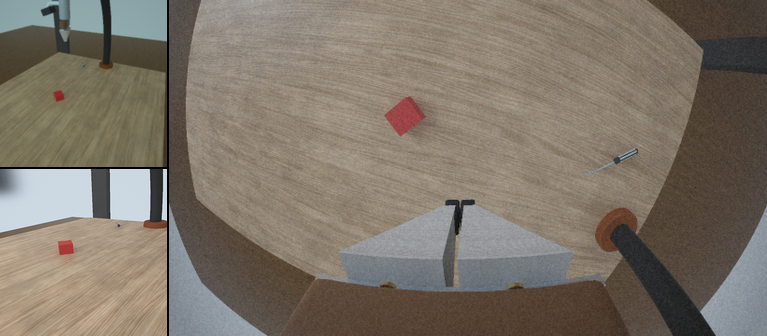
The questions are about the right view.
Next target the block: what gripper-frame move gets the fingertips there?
left: 8.2 cm, up: 2.0 cm and forward: 20.4 cm

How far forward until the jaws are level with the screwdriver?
roughly 21.5 cm

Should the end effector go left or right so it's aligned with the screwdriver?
right

